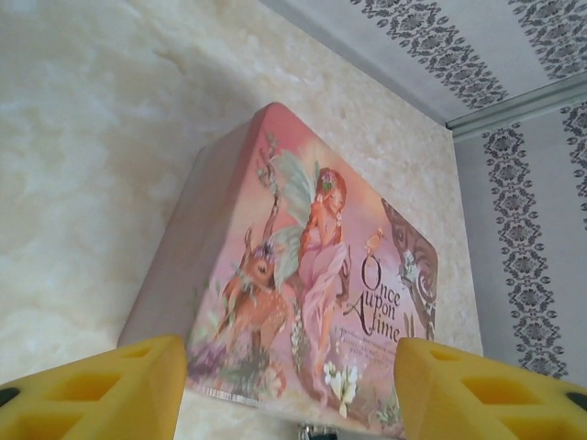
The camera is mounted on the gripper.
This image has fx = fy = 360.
(1) Distance, please: fingertips to the tin near (x=312, y=275). Use metres. Digits only.
Solution: 0.138
